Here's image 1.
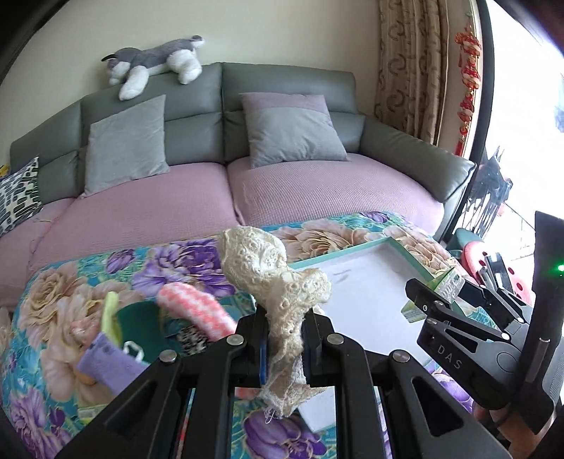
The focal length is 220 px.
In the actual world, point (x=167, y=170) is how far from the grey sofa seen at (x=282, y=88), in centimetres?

66.6

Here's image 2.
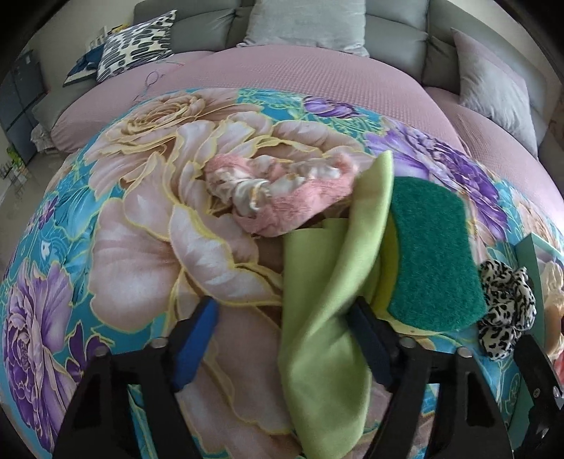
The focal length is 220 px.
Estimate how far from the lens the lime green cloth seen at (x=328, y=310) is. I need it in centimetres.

9.4

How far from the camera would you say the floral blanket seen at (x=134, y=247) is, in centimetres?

12.7

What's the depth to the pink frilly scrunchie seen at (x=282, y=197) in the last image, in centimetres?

11.0

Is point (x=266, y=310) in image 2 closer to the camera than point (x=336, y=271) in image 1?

Yes.

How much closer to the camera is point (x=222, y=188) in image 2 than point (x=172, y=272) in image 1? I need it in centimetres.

21.7

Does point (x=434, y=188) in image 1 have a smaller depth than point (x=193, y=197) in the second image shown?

No.

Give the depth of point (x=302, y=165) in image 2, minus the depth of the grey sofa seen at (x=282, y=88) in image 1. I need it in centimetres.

-74.5

